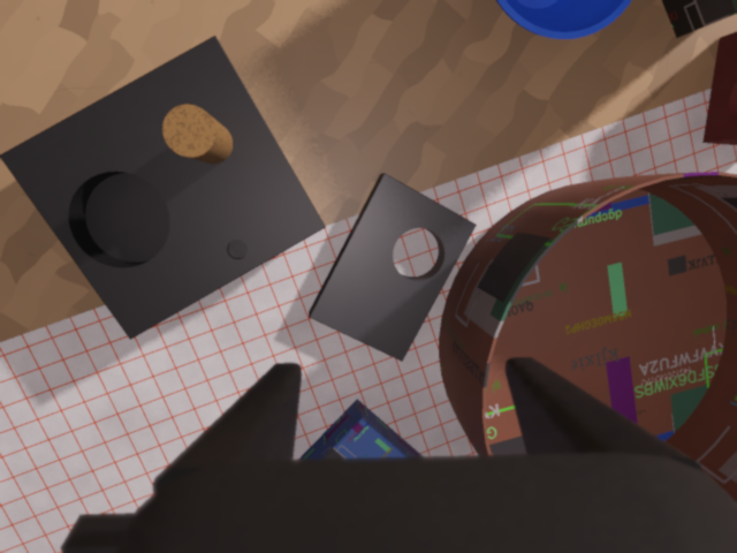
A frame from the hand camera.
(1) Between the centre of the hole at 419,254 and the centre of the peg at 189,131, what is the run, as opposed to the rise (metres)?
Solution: 0.13 m.
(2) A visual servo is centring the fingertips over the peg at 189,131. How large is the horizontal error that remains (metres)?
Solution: 0.09 m.
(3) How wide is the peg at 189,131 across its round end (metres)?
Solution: 0.02 m.
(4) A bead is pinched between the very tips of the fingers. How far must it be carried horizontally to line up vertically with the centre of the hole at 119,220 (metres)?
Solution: 0.12 m.
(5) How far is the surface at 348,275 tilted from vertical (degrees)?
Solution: 90 deg.
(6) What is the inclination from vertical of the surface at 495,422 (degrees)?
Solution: 90 deg.
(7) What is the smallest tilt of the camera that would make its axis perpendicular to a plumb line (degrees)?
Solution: 78 deg.
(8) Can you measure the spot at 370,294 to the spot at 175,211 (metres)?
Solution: 0.12 m.
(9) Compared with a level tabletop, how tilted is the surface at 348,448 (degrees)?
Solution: 0 deg.
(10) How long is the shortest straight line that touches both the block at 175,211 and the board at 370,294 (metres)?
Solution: 0.02 m.
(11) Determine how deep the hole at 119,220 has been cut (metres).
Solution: 0.02 m.
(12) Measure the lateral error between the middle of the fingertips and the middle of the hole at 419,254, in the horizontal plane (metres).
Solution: 0.05 m.
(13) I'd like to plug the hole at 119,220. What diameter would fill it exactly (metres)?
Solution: 0.05 m.
